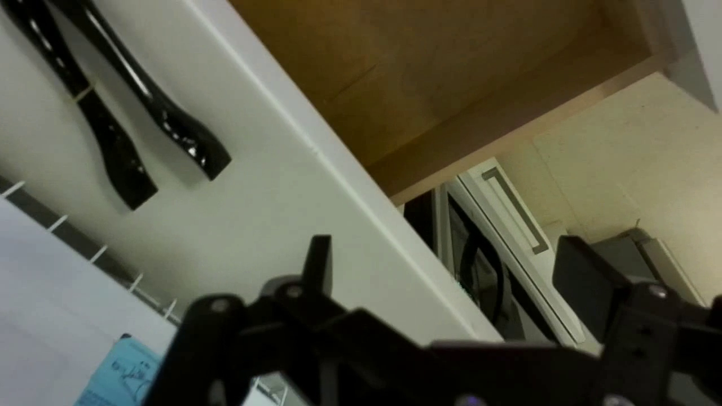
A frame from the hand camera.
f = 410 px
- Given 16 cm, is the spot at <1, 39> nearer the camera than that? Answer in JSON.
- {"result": false}
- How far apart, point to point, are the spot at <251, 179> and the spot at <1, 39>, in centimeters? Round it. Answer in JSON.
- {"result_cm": 16}
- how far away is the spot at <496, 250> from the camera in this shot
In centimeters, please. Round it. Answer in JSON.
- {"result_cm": 75}
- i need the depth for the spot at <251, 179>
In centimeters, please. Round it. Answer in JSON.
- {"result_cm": 28}
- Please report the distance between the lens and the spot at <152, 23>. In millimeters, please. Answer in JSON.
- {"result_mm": 231}
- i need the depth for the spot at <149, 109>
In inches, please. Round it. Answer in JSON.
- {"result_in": 10}
